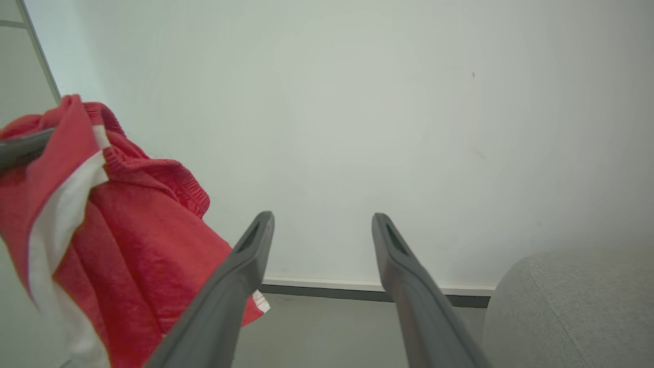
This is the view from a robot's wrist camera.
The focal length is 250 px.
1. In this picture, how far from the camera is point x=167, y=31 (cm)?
59.6cm, roughly.
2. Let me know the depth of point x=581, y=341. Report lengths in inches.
It's 9.3in away.
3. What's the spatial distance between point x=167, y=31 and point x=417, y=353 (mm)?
Straight line: 821mm.
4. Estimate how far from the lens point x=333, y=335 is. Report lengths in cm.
That's 68.5cm.
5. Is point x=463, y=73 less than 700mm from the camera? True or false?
True
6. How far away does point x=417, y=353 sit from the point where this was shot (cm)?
6.2cm, roughly.
